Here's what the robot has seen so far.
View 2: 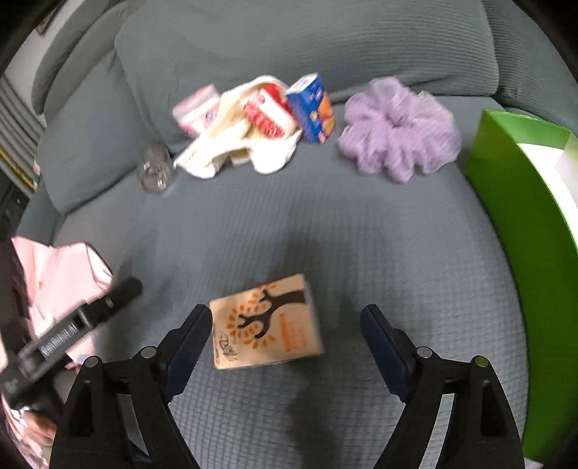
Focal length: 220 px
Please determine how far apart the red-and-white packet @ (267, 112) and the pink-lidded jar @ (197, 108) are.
Roughly 86 mm
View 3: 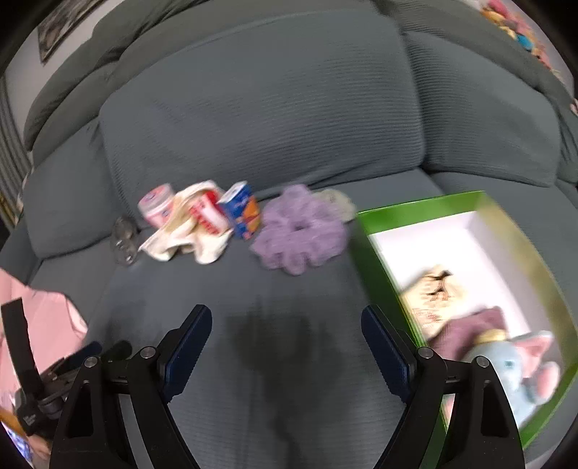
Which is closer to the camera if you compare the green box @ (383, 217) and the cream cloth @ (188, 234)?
The green box
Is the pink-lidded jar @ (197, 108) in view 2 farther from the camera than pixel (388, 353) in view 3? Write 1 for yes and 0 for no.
1
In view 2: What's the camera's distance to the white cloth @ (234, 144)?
Roughly 229 mm
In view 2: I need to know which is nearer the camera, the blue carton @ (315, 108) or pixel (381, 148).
Pixel (381, 148)
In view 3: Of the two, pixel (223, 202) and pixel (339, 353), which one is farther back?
Pixel (223, 202)
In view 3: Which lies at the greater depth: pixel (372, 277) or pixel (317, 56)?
Pixel (317, 56)
